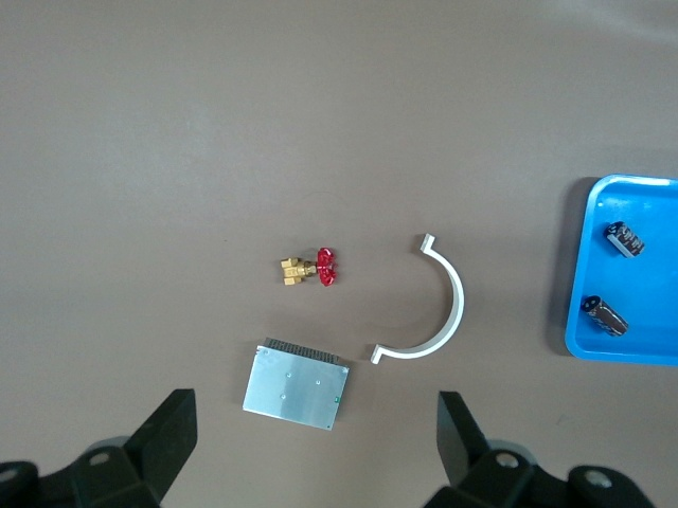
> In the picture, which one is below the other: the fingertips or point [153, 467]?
Point [153, 467].
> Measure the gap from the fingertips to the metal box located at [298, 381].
About 42.4 cm.
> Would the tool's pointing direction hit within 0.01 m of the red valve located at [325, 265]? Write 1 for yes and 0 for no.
0
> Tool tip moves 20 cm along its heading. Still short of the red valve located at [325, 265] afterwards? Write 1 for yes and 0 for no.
1
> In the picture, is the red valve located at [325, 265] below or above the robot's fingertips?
Above.
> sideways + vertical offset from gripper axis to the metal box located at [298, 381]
Left 5.2 cm; down 14.4 cm.
